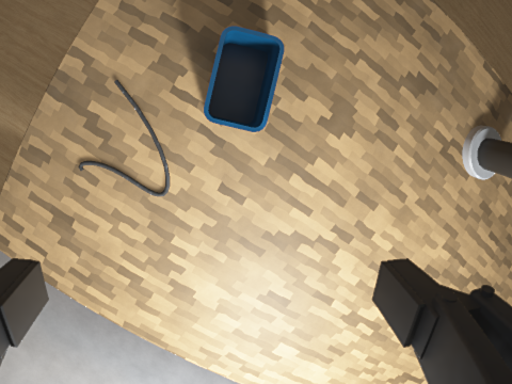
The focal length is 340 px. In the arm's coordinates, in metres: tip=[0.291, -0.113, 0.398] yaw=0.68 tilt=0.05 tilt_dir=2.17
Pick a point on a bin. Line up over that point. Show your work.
Bin: at (243, 79)
Going straight down, the gripper lands at: (209, 143)
Gap right in the image ≈ 0.044 m
Gap up in the image ≈ 0.085 m
Image right, in the arm's axes = (cos(yaw), sin(yaw)) = (cos(0.68), sin(0.68)) = (0.778, 0.629)
Image up, in the arm's axes = (-sin(yaw), cos(yaw)) = (-0.629, 0.778)
Move = gap right × image right + gap up × image up = 0.044 × (0.778, 0.629) + 0.085 × (-0.629, 0.778) = (-0.019, 0.094) m
New position = tip + move = (0.291, -0.113) + (-0.019, 0.094) = (0.272, -0.019) m
Length of the move = √((-0.019)² + 0.094²) = 0.096 m
Lined up already (within 0.02 m)? 0.096 ≥ 0.02, so no
